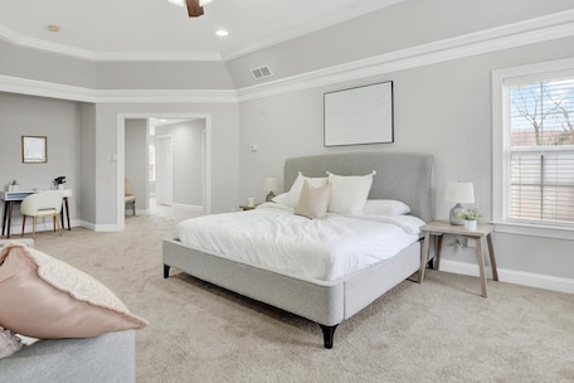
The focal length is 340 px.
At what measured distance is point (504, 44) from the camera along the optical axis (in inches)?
133

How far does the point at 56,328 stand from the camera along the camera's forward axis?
1.05 metres

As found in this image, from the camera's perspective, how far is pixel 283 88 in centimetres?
525

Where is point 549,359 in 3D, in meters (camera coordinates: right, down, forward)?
(1.56, 0.99, 2.25)

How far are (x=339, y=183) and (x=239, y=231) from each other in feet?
4.86

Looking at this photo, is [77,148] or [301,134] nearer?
[301,134]

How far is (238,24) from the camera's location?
4074 mm

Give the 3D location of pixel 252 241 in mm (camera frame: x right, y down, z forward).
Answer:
(-282, 385, 2784)

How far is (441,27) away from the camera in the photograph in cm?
350

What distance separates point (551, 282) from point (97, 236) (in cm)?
596

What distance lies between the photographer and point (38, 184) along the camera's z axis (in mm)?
5886

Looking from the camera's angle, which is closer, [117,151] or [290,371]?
[290,371]

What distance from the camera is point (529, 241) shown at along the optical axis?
11.3 feet

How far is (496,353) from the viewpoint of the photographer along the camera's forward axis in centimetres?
232

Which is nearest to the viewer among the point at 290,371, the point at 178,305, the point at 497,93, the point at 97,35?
the point at 290,371

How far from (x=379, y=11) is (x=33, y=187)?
6169 millimetres

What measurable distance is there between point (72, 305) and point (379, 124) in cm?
389

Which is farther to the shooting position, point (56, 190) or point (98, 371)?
point (56, 190)

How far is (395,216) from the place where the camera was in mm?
3647

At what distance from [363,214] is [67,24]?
13.7 ft

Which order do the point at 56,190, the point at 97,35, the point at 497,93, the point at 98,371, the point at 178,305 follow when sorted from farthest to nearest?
the point at 56,190 > the point at 97,35 > the point at 497,93 > the point at 178,305 > the point at 98,371

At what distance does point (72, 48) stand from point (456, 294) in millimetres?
5776

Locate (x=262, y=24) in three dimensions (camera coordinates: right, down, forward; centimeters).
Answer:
(-31, -209, 411)
